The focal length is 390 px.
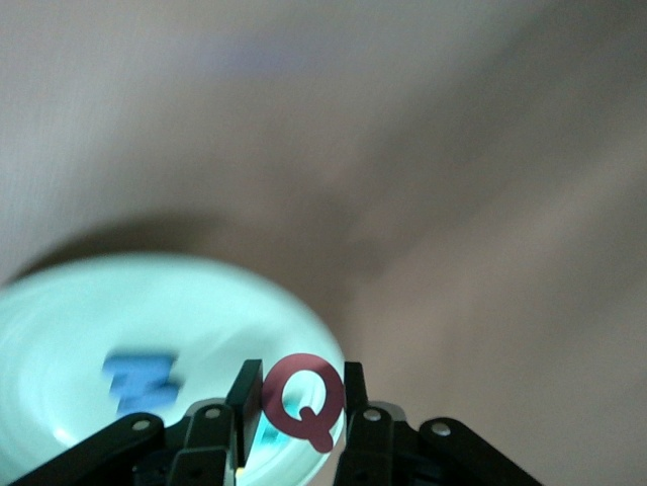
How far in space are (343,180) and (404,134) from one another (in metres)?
0.037

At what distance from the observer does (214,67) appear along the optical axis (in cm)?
15.9

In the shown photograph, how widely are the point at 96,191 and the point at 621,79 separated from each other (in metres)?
0.264

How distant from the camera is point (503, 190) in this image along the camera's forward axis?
21.7cm

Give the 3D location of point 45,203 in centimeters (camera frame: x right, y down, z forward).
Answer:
(-12.0, -1.9, 16.6)

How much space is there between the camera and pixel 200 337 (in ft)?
0.682

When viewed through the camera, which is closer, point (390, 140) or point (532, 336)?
point (390, 140)

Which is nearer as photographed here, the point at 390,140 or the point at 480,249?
the point at 390,140

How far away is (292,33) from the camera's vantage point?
160 mm

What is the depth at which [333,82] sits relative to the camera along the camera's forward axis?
0.172 meters

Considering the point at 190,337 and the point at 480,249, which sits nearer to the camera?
the point at 190,337

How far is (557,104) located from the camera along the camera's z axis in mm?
201

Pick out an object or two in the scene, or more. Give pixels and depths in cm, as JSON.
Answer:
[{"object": "mint green plate", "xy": [91, 314], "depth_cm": 18.7}, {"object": "blue letter", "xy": [141, 381], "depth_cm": 20.1}]

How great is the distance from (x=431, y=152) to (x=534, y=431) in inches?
10.69

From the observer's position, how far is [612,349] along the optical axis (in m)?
0.304

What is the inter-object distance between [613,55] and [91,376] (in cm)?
31.4

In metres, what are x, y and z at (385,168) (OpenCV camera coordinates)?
(0.029, -0.039, 0.195)

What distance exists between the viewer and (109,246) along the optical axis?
180 millimetres
